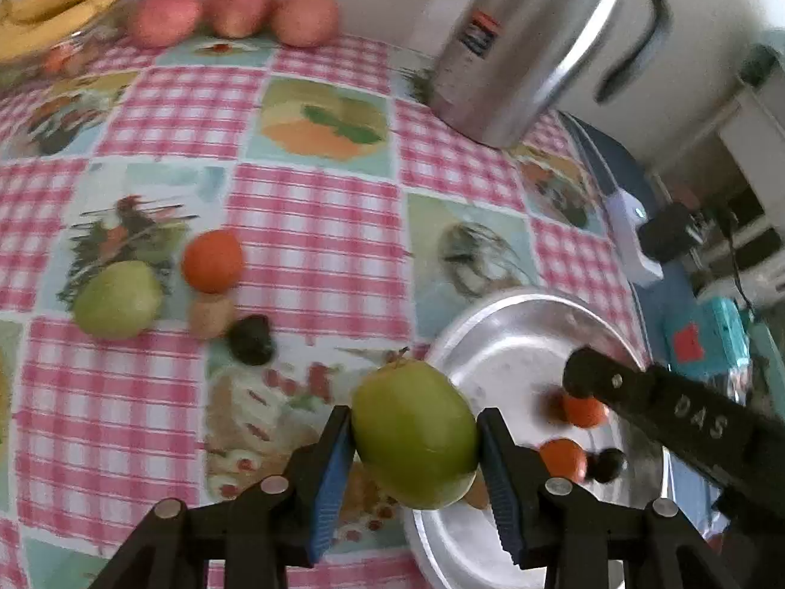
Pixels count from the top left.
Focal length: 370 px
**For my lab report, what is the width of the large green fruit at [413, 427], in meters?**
0.036 m

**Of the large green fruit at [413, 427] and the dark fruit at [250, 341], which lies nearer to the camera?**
I'd say the large green fruit.

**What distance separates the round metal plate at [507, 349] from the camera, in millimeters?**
Close to 249 mm.

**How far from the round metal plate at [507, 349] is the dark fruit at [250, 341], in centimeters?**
Straight line: 16.6 cm.

